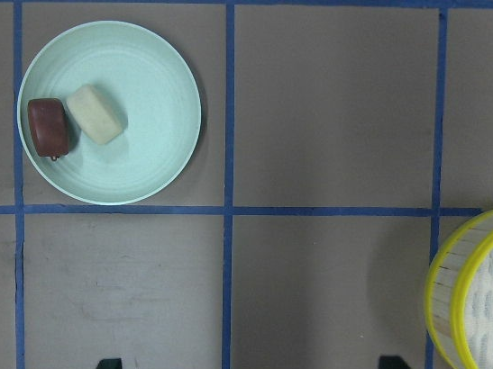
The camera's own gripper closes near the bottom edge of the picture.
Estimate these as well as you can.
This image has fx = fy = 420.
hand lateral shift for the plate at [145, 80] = Left 92 millimetres.
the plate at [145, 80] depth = 476 millimetres.
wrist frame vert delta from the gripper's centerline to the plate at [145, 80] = Up 180 millimetres.
